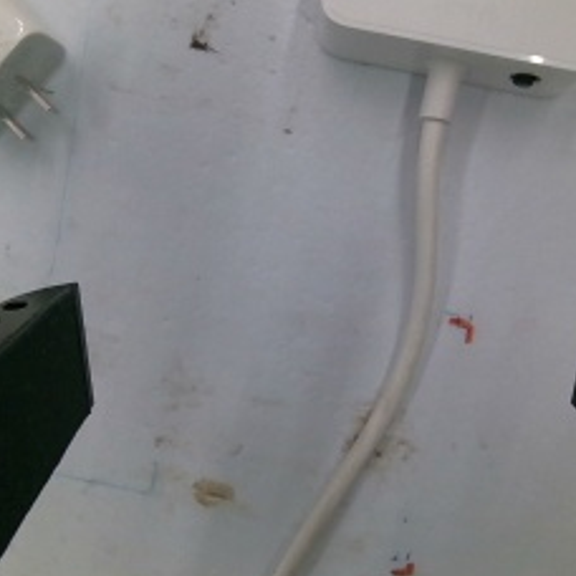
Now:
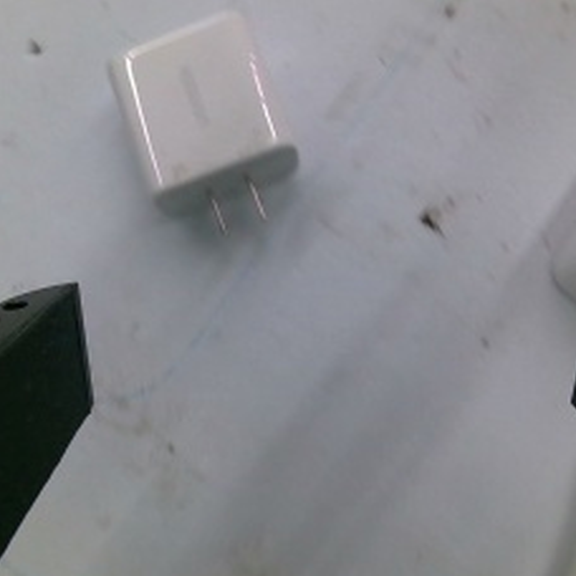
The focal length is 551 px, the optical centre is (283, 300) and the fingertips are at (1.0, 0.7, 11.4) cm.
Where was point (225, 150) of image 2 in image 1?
out of view
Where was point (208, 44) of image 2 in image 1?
out of view
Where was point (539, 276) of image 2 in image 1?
[311, 50]
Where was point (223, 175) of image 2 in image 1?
out of view
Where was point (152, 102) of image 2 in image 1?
out of view
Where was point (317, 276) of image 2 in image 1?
[128, 138]
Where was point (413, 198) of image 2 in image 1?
[177, 29]
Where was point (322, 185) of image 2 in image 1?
[96, 53]
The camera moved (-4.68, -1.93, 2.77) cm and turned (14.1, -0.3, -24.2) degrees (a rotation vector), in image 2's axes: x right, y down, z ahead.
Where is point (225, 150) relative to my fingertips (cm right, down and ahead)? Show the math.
In image 1: out of view, so can't triangulate
Estimated depth ≈ 15.8 cm
Right of the camera = (x − centre x) × depth / focal length = (225 − 283) × 15.8 / 551 = -1.7 cm
Down from the camera = (y − centre y) × depth / focal length = (150 − 300) × 15.8 / 551 = -4.3 cm
From the fingertips = (right, down, depth) − fingertips = (-1.7, -4.3, 15.8) − (1.0, 0.7, 11.4) = (-2.7, -5.0, 4.4) cm
Would the fingertips close on that exact spot? no
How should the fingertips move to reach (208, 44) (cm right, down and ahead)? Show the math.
In image 1: out of view, so can't triangulate
Estimated depth ≈ 16.3 cm
Right of the camera = (x − centre x) × depth / focal length = (208 − 283) × 16.3 / 551 = -2.2 cm
Down from the camera = (y − centre y) × depth / focal length = (44 − 300) × 16.3 / 551 = -7.6 cm
From the fingertips = (right, down, depth) − fingertips = (-2.2, -7.6, 16.3) − (1.0, 0.7, 11.4) = (-3.2, -8.3, 4.9) cm
Would the fingertips close on that exact spot? no
